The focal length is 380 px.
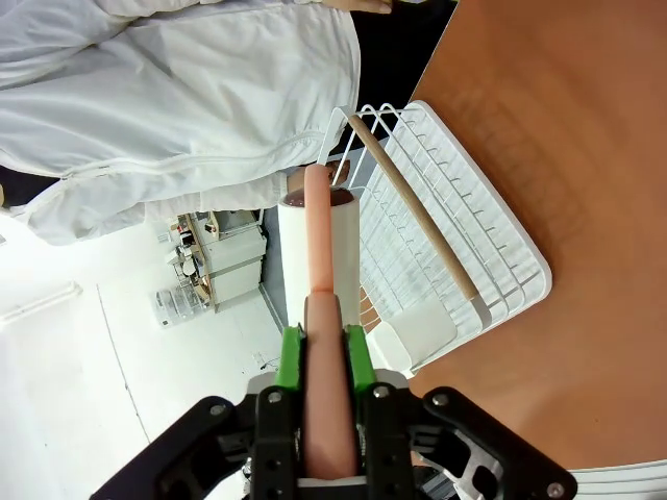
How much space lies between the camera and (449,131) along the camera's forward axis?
450 mm

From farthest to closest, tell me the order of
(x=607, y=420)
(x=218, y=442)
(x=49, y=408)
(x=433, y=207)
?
(x=49, y=408) > (x=433, y=207) > (x=607, y=420) > (x=218, y=442)

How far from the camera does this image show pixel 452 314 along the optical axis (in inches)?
22.92

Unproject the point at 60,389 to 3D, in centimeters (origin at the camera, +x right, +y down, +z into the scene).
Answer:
(-357.4, 171.5, 378.3)

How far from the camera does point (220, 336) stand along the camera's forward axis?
472.3 cm

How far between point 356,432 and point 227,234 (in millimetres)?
4161

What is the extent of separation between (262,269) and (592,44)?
4.763m

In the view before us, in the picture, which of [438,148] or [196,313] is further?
[196,313]

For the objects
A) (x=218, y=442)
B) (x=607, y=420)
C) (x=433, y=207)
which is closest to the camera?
(x=218, y=442)

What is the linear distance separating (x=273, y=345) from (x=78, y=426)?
2.944 metres

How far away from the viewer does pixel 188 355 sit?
4481 millimetres

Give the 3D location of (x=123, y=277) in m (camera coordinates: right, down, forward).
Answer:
(-2.854, 0.264, 4.554)

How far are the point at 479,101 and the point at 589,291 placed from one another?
0.845ft

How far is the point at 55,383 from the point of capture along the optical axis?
3.779 m

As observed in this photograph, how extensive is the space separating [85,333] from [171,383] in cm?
137.2

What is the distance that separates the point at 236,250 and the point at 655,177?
4300 millimetres

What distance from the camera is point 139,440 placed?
3911 mm

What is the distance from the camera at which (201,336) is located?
463.2cm

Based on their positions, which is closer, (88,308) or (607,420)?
(607,420)

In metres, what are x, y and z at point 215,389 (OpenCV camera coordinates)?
(-1.514, 1.670, 4.442)

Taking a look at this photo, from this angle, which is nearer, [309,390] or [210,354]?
[309,390]

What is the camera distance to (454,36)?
0.393 metres

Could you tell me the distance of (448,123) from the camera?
1.522ft
